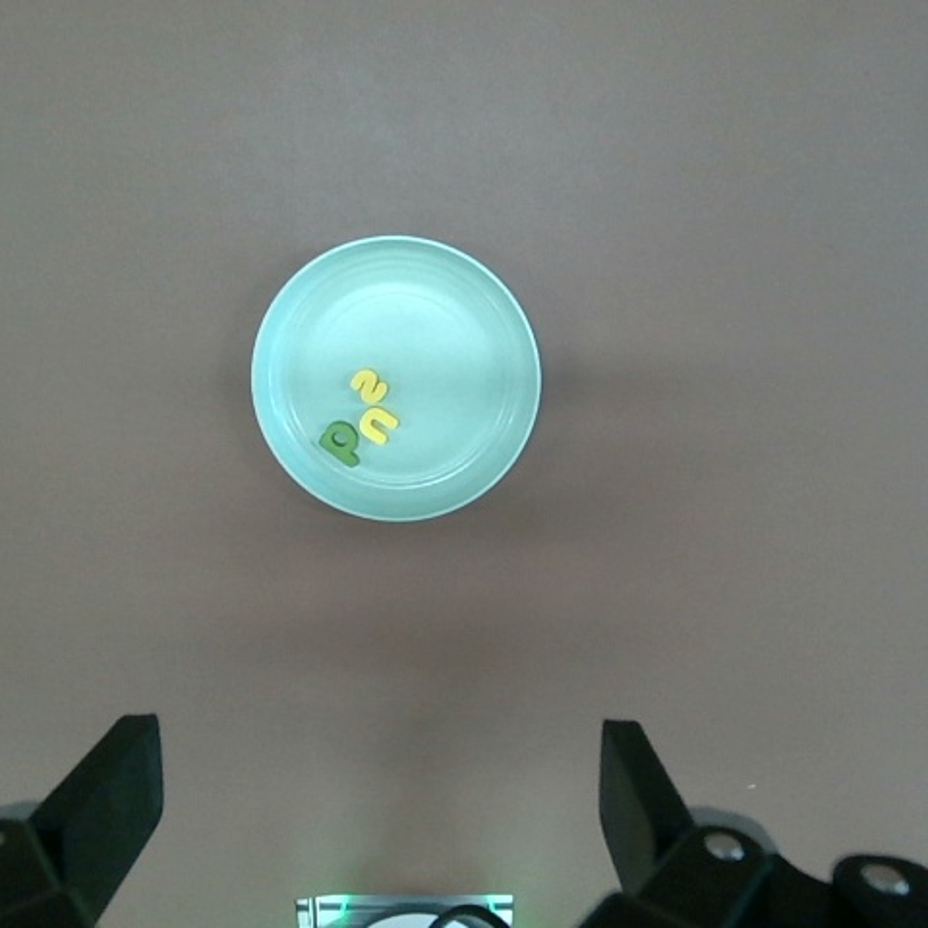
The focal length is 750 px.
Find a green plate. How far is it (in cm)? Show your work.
Location: (463, 319)
Opposite edges: (252, 378), (540, 378)
Apparent span = 540 − 252 = 288 px
Actual span ≈ 19.7 cm
Depth = focal length × actual span ÷ apparent span = 750 × 19.7 ÷ 288 = 51.3 cm
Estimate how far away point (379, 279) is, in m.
0.513
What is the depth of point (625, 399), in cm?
53.9
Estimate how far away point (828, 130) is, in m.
0.490
